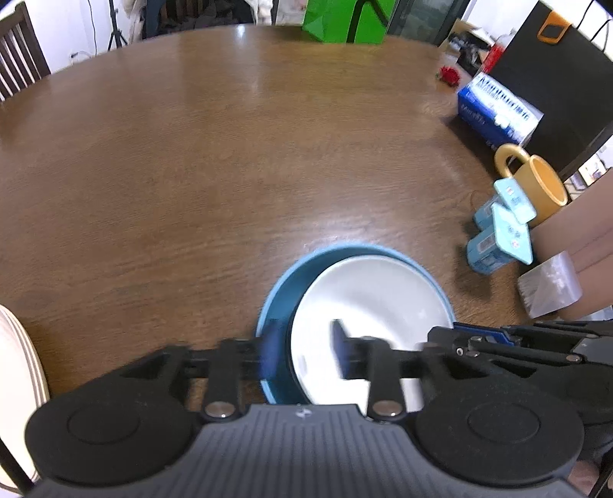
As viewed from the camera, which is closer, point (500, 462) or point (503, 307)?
point (500, 462)

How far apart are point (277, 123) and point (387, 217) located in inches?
7.33

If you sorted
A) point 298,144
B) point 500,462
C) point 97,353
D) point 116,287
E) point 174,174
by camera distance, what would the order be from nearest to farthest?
point 500,462, point 97,353, point 116,287, point 174,174, point 298,144

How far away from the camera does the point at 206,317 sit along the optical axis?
0.768 feet

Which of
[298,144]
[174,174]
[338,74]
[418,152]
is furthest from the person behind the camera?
[338,74]

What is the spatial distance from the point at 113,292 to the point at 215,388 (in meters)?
0.22

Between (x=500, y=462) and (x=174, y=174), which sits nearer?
(x=500, y=462)

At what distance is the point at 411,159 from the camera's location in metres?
0.36

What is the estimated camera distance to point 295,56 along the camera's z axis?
1.443 ft

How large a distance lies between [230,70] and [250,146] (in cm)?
19.7

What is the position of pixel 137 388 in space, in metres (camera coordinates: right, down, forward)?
(-0.045, 0.036, 0.061)

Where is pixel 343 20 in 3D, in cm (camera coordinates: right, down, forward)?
(8.3, -49.7, 45.0)

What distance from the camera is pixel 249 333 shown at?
0.23 metres

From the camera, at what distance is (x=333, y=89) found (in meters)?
0.41

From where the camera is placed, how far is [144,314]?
22.4 centimetres

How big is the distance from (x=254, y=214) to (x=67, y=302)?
0.22 meters

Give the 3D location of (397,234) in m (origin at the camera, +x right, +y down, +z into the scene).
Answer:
(0.103, -0.023, 0.305)

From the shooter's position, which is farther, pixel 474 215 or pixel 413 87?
pixel 413 87

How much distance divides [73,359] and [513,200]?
514mm

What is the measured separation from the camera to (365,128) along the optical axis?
1.225ft

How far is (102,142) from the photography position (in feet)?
0.96

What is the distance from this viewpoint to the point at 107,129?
0.992ft

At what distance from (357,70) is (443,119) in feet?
0.61
